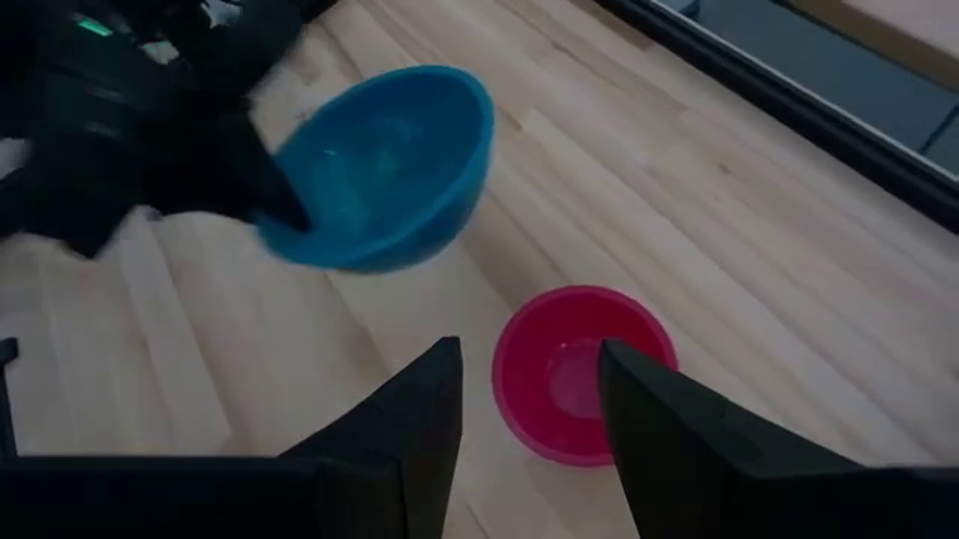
<question>Looking at the image, how far left or right of the fingertips is the pink bowl @ (577, 373)?</question>
<answer>Estimate: 2.2 in right.</answer>
<question>if the hand moves 10 in straight ahead, does it still fall short of the pink bowl @ (577, 373)
True or false?</question>
<answer>False.</answer>
